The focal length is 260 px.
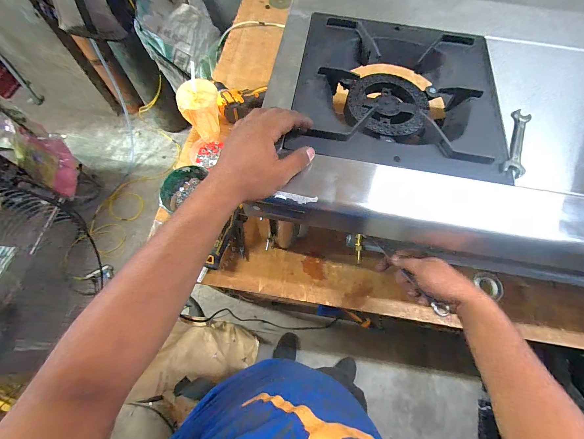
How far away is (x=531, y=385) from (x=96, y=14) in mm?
1357

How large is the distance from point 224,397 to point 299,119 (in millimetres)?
373

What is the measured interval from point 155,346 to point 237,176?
19.8cm

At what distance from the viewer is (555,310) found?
54.5cm

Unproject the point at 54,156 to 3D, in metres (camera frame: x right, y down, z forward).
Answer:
(-1.074, -0.285, 1.155)

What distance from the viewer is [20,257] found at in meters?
1.13

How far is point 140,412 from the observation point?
1.08 meters

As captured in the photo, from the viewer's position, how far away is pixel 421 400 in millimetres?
1170

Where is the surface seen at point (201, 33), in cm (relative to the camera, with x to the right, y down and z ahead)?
(-36.9, -75.8, 104.4)

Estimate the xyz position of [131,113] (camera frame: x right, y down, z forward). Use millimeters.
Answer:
(-971, -644, 1547)

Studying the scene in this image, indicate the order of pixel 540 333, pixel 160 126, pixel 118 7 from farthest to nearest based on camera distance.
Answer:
1. pixel 160 126
2. pixel 118 7
3. pixel 540 333

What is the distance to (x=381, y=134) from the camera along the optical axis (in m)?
0.39

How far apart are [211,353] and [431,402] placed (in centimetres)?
101.8

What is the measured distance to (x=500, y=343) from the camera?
1.034ft

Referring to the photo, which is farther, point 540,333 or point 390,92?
point 540,333

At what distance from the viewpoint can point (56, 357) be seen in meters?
0.23

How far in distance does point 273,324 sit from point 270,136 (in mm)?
1166

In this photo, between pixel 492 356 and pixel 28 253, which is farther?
pixel 28 253

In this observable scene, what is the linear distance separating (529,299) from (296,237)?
509 millimetres

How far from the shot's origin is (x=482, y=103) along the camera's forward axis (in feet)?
1.23

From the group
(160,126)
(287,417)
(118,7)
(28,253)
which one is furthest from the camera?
(160,126)

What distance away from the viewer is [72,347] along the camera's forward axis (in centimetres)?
23.1

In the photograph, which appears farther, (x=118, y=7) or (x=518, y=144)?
(x=118, y=7)
